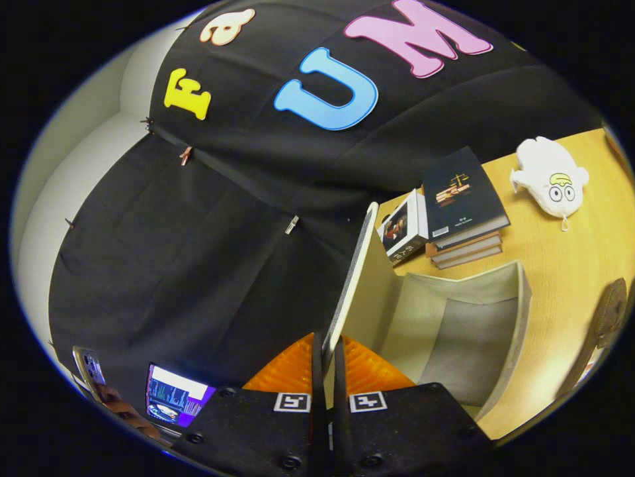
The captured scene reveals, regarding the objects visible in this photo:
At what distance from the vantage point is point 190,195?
0.879m

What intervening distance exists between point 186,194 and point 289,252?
592mm

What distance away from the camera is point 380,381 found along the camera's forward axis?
0.240ft

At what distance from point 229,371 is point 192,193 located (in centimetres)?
92.2

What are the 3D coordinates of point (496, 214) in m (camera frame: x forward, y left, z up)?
(0.274, -0.301, 0.052)

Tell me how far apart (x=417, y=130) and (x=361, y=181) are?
0.314m

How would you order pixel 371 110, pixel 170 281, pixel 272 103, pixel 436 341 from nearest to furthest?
pixel 436 341 → pixel 371 110 → pixel 272 103 → pixel 170 281

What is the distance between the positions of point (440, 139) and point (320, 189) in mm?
535

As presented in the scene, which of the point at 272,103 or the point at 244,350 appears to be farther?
the point at 244,350

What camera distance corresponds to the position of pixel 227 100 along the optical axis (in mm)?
627

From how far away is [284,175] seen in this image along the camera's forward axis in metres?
0.898

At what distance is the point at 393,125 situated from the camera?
0.564 m

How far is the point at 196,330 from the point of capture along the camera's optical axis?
71.4 centimetres

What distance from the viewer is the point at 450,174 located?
0.421 metres

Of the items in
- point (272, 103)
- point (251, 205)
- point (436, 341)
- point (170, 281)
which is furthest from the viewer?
point (251, 205)

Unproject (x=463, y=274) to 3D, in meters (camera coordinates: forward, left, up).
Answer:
(0.386, -0.313, -0.087)

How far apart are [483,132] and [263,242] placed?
98.2cm

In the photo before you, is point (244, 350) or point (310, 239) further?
point (310, 239)

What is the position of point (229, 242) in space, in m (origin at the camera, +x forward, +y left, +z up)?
(0.892, 0.385, -0.015)

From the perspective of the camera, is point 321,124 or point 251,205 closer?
point 321,124

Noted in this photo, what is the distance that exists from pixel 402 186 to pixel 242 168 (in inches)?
27.59

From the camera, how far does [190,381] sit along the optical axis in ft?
1.992

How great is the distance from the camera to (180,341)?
666 millimetres
